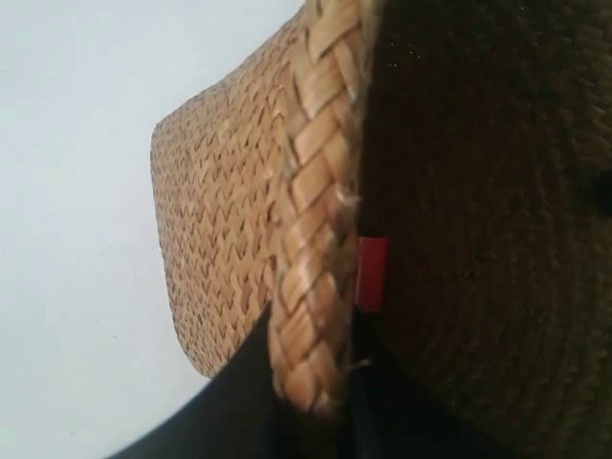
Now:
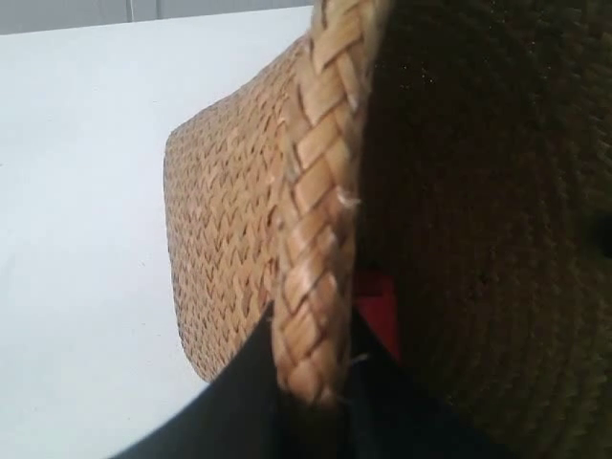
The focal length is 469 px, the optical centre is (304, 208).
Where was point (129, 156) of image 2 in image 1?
[102, 128]
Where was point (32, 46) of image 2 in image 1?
out of view
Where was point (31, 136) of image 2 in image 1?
out of view
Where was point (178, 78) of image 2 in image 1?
[164, 45]
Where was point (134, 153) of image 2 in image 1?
[108, 125]
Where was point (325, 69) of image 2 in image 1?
moved
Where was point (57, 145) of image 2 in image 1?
[19, 108]
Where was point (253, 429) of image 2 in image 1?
on the gripper
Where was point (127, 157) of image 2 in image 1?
[99, 129]
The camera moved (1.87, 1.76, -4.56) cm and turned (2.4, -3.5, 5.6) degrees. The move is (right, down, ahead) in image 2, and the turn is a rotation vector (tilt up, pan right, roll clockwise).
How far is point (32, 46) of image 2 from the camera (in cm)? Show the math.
In image 1: out of view, so can't triangulate
Estimated depth ≈ 58.8 cm
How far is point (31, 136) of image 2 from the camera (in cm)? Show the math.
In image 1: out of view, so can't triangulate
Estimated depth ≈ 50.8 cm
